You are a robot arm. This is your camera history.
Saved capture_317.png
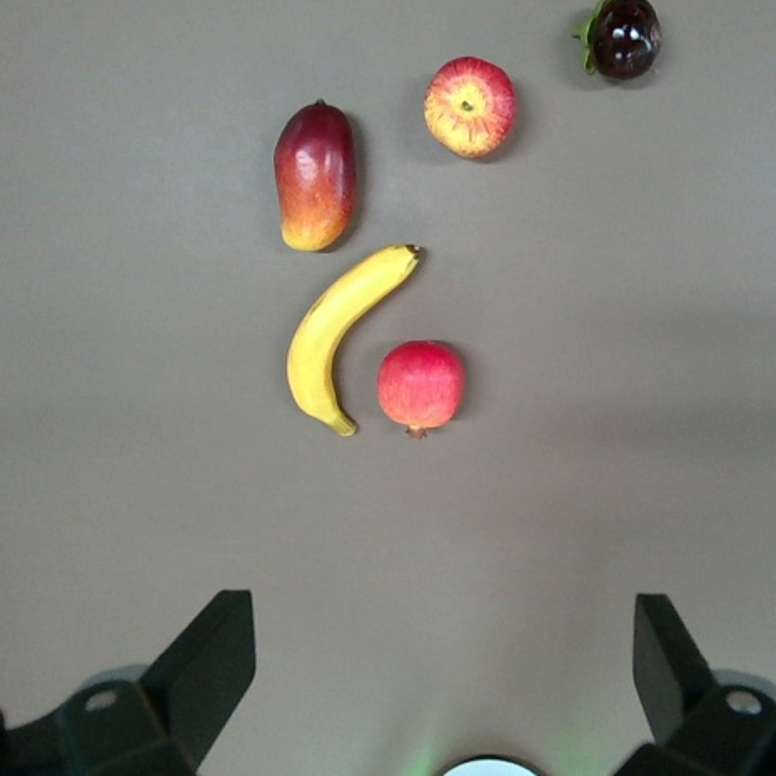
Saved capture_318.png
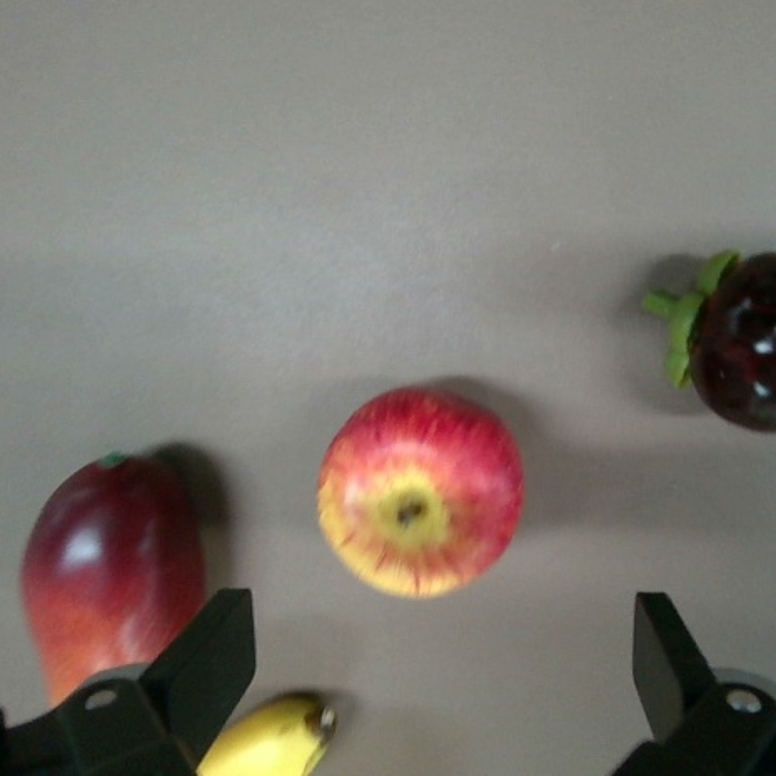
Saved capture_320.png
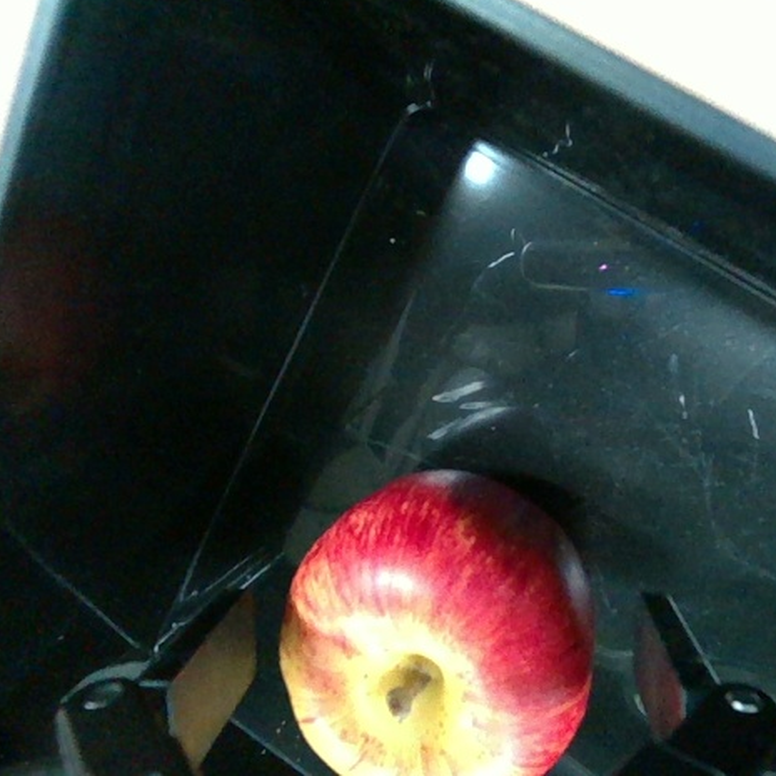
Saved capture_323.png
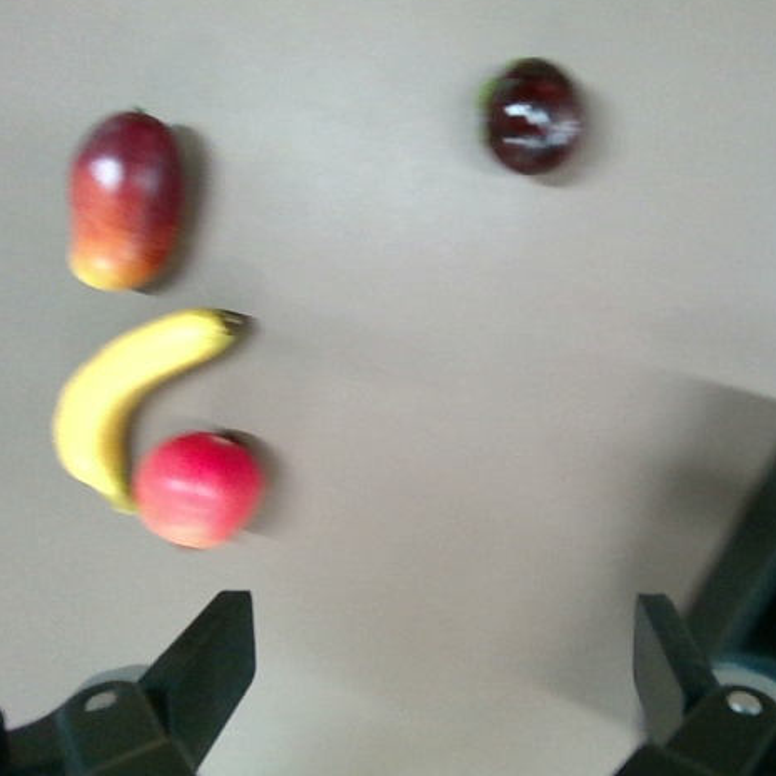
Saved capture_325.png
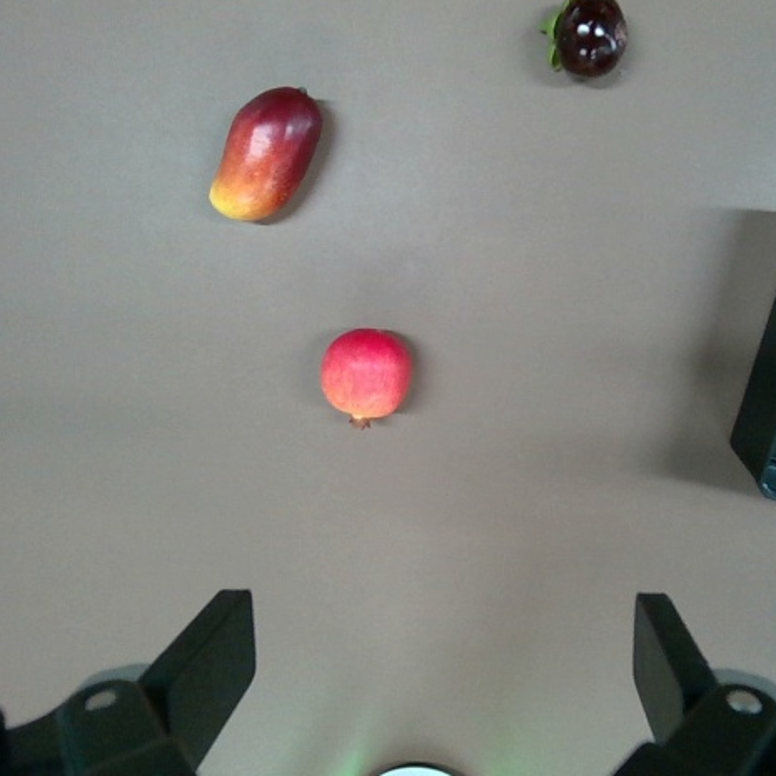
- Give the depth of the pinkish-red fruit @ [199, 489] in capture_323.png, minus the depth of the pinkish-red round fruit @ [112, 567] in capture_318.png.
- 181 millimetres.
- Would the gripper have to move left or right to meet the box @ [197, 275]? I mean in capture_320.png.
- Left.
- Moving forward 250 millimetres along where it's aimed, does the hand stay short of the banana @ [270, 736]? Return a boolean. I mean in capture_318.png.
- False
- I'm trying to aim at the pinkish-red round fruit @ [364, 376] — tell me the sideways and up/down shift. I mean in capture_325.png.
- 89 millimetres left, 35 millimetres up.
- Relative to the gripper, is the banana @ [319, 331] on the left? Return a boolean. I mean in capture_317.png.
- True
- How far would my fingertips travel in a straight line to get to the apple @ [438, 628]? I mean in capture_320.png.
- 38 millimetres.
